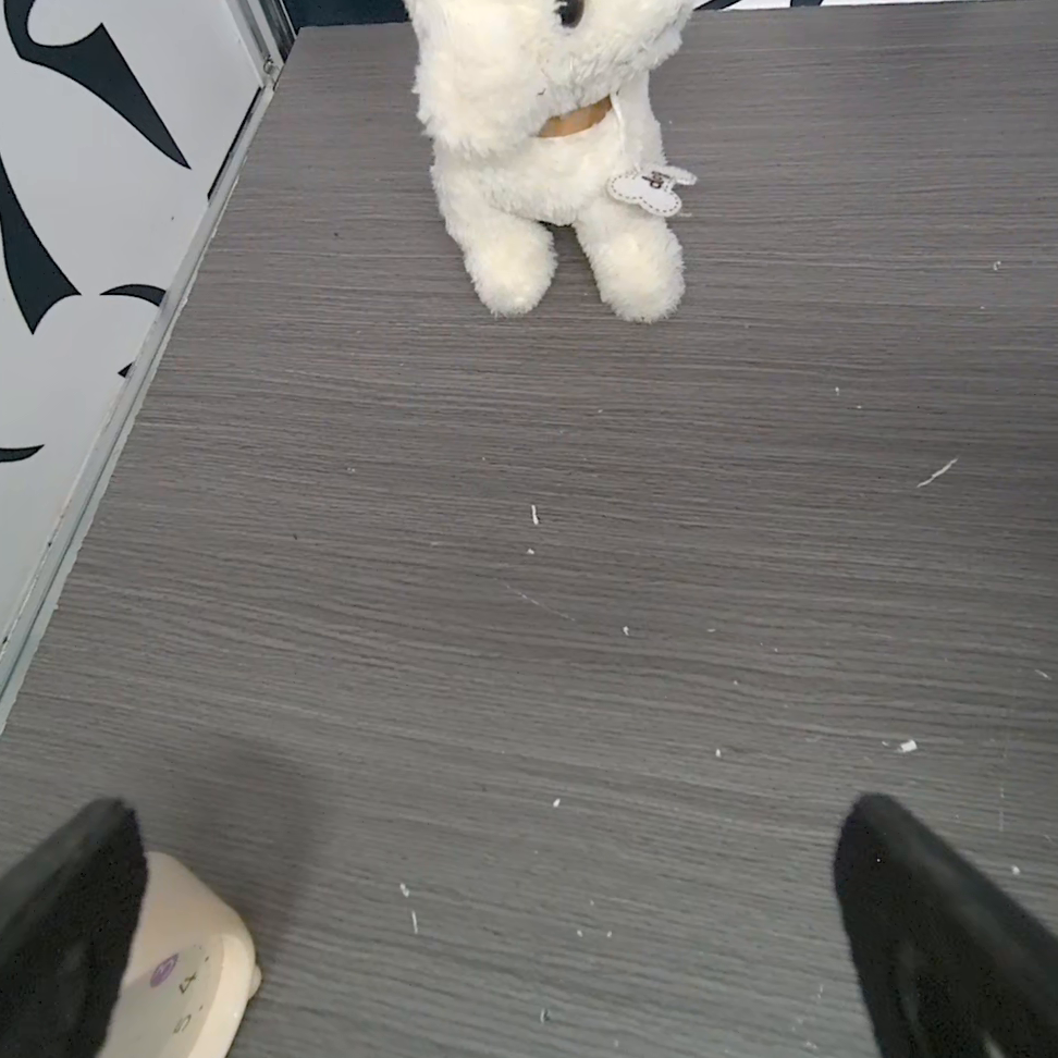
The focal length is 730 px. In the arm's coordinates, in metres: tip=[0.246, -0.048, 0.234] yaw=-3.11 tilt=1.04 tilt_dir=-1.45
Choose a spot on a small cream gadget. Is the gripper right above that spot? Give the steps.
Small cream gadget: pixel (192, 976)
Going straight down, the gripper lands at: (560, 895)
Offset right in the image ≈ -0.124 m
Offset up in the image ≈ -0.022 m
Image right, in the arm's axes = (cos(yaw), sin(yaw)) = (cos(-3.11), sin(-3.11)) = (-1.000, -0.032)
Image up, in the arm's axes = (-sin(yaw), cos(yaw)) = (0.032, -1.000)
Move = offset right × image right + offset up × image up = -0.124 × (-1.000, -0.032) + (-0.022) × (0.032, -1.000) = (0.123, 0.026) m
Goal = tip + move = (0.246, -0.048) + (0.123, 0.026) = (0.369, -0.022) m
Distance to move = √(0.123² + 0.026²) = 0.126 m
Lined up (within 0.02 m)? 0.126 ≥ 0.02, so no
